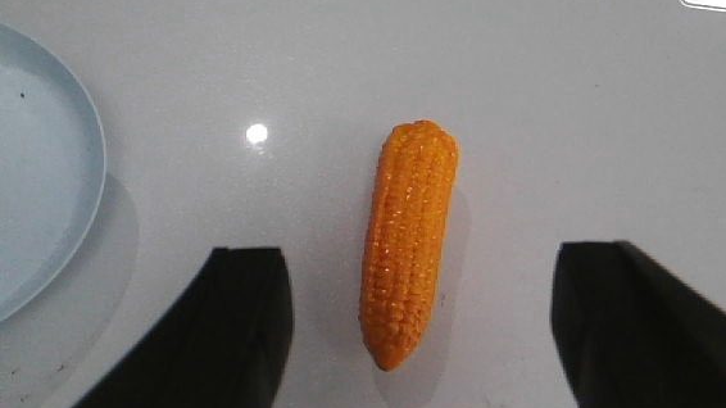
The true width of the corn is 4cm.
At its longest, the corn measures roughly 14cm.
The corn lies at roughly 36cm from the camera.
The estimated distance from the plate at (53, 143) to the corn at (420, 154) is 23cm.
